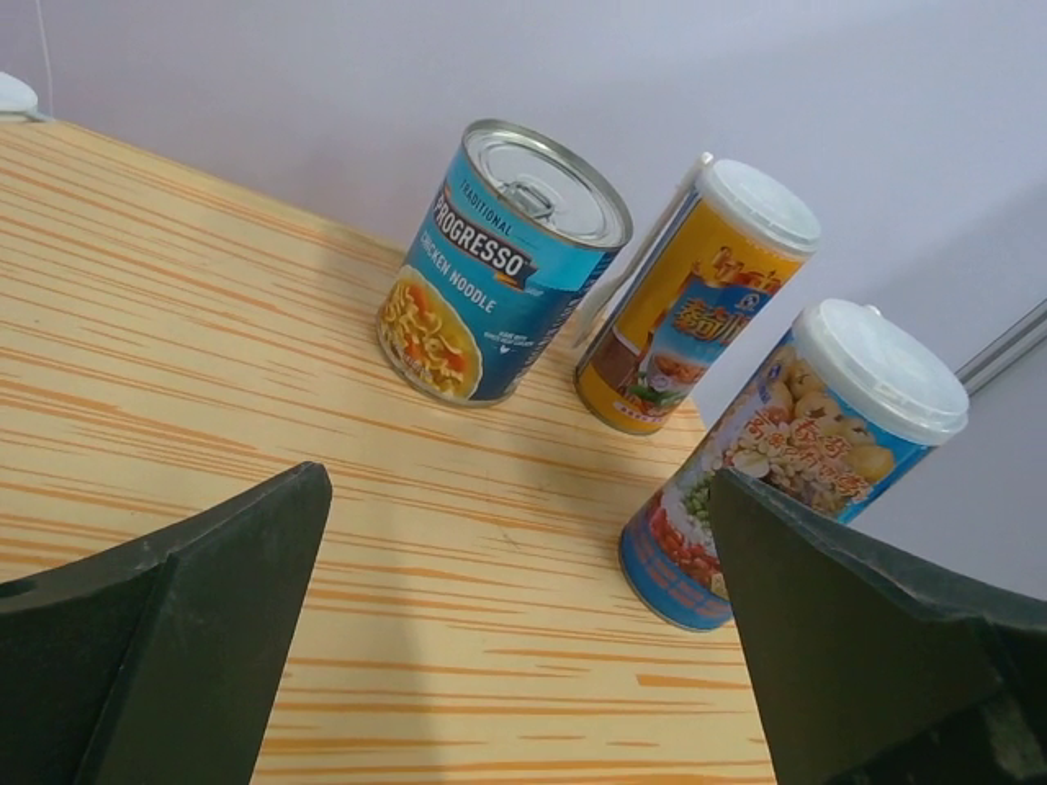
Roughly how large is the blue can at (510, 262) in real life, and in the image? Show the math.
Physical size ~ 13.4 cm
Endpoints: (444, 400), (565, 148)
Size in pixels = sqrt((565 - 444)**2 + (400 - 148)**2) = 280 px
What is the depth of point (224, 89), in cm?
38.9
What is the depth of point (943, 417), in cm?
20.4
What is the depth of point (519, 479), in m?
0.300
